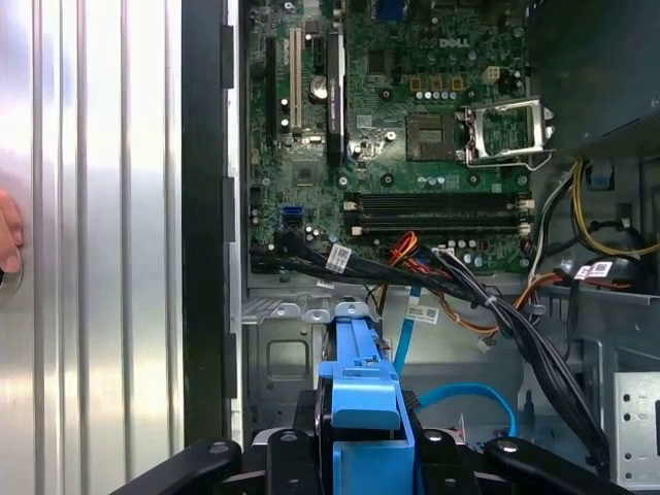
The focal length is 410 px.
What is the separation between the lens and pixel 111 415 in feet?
1.20

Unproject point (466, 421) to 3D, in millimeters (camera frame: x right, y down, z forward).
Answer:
(126, 153, 367)

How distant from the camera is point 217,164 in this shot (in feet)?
0.64

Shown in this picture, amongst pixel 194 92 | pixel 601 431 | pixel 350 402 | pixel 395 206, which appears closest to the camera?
pixel 350 402

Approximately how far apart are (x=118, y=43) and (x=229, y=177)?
272 millimetres

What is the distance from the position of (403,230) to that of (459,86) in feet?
0.45

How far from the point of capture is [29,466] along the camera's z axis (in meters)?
0.36

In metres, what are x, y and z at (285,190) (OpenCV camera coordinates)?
(-0.036, -0.053, 0.352)

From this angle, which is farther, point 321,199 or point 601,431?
point 321,199

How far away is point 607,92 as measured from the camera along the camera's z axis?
10.60 inches

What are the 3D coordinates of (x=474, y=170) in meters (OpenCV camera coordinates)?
(0.128, -0.071, 0.356)

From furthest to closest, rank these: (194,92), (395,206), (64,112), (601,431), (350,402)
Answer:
(64,112), (395,206), (601,431), (194,92), (350,402)

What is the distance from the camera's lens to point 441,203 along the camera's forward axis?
34.7 centimetres

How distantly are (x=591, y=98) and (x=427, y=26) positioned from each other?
5.99 inches

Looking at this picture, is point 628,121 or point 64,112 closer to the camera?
point 628,121

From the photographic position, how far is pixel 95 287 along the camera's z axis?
1.206 feet

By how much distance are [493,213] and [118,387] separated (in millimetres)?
365

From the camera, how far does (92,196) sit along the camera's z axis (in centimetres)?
36.9

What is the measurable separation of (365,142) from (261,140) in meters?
0.09

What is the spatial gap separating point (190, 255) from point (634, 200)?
38.7 centimetres

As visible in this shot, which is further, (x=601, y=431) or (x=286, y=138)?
(x=286, y=138)

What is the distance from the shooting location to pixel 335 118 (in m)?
0.28

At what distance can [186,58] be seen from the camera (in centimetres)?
19.4
